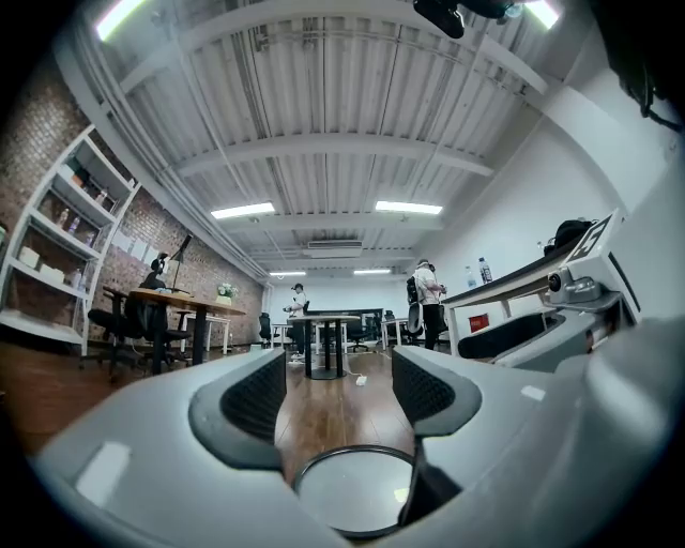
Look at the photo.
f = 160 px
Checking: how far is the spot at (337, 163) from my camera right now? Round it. 2.3 m
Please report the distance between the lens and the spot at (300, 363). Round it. 2.5 m
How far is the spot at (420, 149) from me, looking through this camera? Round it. 1.8 m
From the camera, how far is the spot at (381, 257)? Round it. 4.9 m
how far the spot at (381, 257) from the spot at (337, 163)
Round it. 3.2 m
